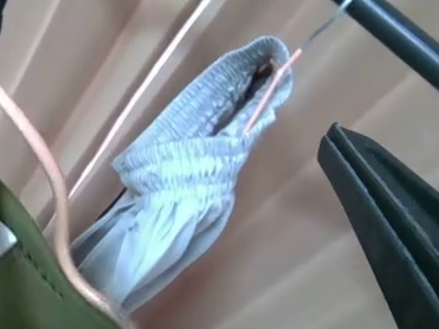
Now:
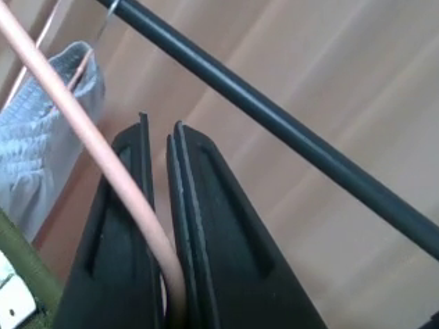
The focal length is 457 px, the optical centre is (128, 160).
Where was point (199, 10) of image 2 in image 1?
[417, 5]
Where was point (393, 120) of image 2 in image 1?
out of view
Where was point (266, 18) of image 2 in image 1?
out of view
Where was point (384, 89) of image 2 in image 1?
out of view
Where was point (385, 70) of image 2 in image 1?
out of view
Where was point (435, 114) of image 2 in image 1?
out of view
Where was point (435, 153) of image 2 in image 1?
out of view
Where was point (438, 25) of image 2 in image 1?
out of view
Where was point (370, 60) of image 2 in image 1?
out of view
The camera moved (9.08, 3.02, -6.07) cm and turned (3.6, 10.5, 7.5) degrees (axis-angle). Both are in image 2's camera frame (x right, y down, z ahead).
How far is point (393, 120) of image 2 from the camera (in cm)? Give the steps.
Same point in image 1: out of view, so can't triangulate
Depth: about 53.7 cm
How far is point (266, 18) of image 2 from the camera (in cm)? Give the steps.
Same point in image 1: out of view, so can't triangulate
Depth: about 53.7 cm
